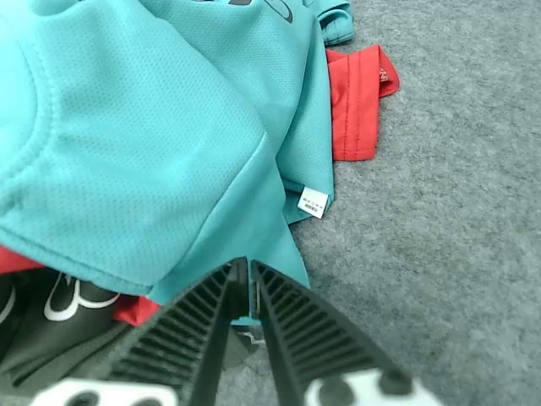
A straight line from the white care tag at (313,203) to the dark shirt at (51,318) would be 122mm long.
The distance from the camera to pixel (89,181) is 104mm.
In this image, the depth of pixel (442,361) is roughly 179mm.
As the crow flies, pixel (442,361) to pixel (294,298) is 115mm.
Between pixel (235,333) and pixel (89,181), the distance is 97mm.
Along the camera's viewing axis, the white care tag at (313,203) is 193mm out.
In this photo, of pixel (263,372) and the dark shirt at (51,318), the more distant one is pixel (263,372).
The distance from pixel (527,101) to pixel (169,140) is 240mm.
